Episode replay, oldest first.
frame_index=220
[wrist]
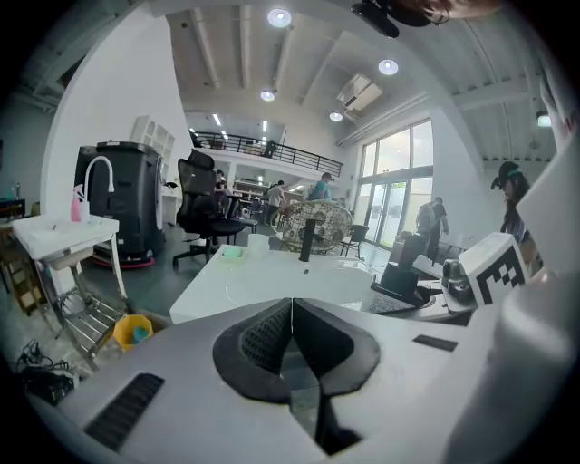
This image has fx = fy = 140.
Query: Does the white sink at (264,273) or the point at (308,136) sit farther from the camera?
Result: The point at (308,136)
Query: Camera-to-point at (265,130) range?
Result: About 16.0 ft
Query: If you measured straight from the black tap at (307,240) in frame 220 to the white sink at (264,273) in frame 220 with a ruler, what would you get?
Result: About 0.8 ft
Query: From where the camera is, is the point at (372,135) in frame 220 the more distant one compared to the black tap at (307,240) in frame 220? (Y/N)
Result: Y
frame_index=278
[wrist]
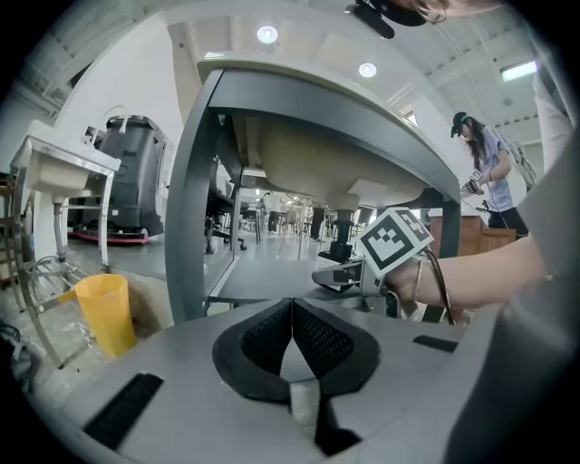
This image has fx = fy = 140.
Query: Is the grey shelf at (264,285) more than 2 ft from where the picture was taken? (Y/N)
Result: N
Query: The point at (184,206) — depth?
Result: About 0.4 ft
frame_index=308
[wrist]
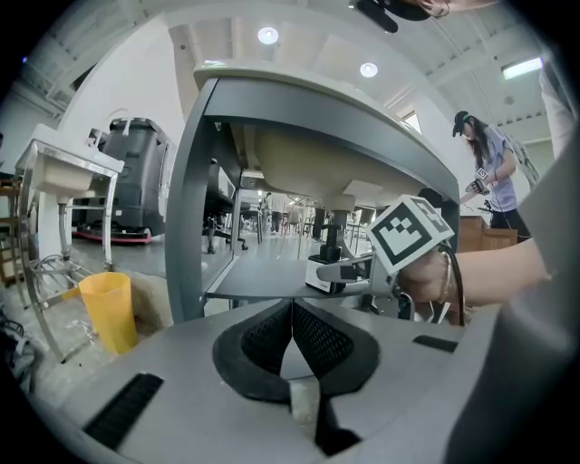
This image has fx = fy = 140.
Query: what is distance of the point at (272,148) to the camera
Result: About 0.7 ft
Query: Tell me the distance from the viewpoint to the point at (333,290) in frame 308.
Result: About 0.8 ft
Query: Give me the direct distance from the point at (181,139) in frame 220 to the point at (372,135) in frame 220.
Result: About 20.6 ft
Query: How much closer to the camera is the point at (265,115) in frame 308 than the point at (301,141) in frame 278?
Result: 0.2 ft
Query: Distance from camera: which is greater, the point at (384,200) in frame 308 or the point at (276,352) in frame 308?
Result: The point at (384,200) in frame 308
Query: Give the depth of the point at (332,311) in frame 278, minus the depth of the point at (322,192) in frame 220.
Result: -8.6 ft
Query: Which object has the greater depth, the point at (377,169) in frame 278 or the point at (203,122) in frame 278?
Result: The point at (377,169) in frame 278
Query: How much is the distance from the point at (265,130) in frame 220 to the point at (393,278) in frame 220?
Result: About 21.3 ft
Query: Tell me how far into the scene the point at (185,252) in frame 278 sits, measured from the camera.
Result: About 0.4 ft
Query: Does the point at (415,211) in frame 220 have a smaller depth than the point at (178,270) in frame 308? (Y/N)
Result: N
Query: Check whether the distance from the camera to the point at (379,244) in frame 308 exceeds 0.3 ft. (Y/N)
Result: Y
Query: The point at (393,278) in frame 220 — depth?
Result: About 0.5 ft
